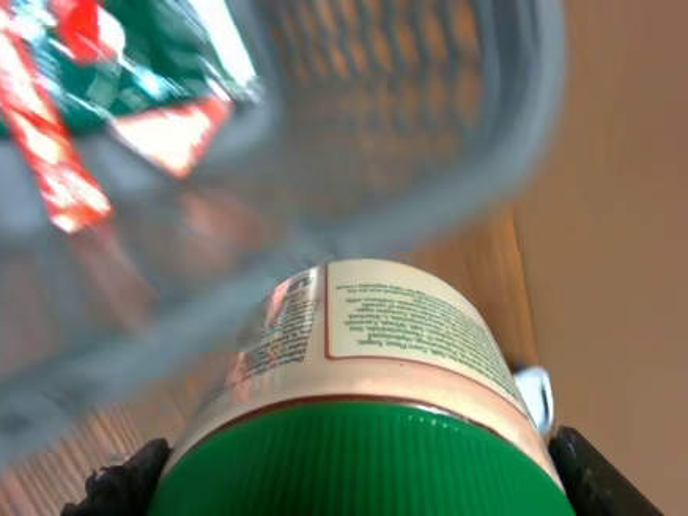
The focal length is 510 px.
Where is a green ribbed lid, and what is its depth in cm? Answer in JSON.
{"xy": [336, 482], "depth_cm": 6.1}
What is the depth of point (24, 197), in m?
0.34
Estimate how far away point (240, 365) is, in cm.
8.9
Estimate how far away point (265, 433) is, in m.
0.07
